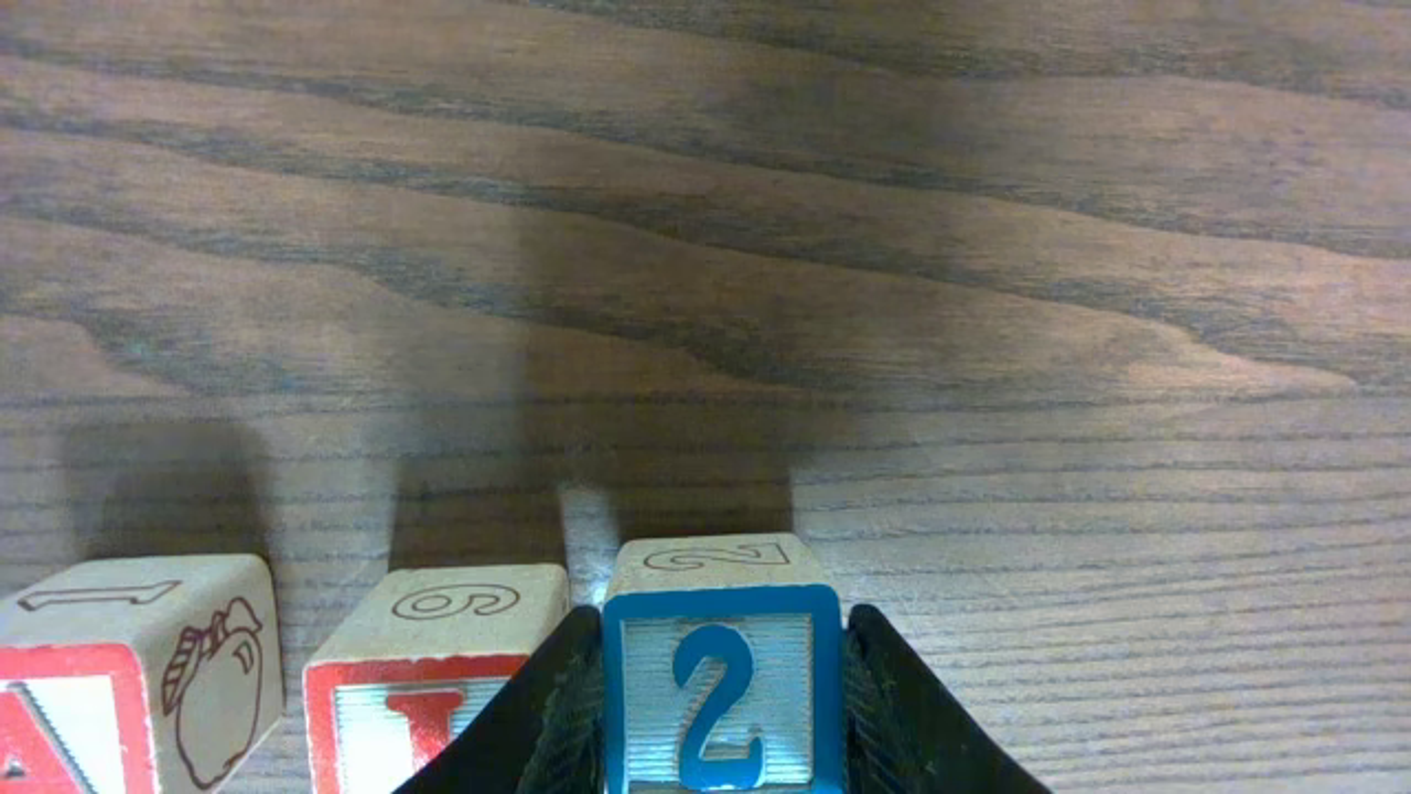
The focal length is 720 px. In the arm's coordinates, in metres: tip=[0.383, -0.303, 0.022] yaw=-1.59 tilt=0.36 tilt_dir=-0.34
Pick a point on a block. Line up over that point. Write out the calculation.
Block: at (139, 638)
Spot straight below the gripper: (703, 651)
Offset right in the picture ≈ -0.070 m
Offset up in the picture ≈ 0.005 m
Picture right, in the arm's axes = (cos(yaw), sin(yaw)) = (cos(-1.59), sin(-1.59)) = (-0.019, -1.000)
Picture up, in the arm's axes = (-sin(yaw), cos(yaw)) = (1.000, -0.019)
Move = offset right * picture right + offset up * picture up = -0.070 * (-0.019, -1.000) + 0.005 * (1.000, -0.019) = (0.006, 0.070) m
Goal = tip + move = (0.383, -0.303) + (0.006, 0.070) = (0.389, -0.233) m
Length of the move = sqrt(0.006^2 + 0.070^2) = 0.070 m
Lined up to begin with (within 0.02 m)? 0.070 >= 0.02, so no
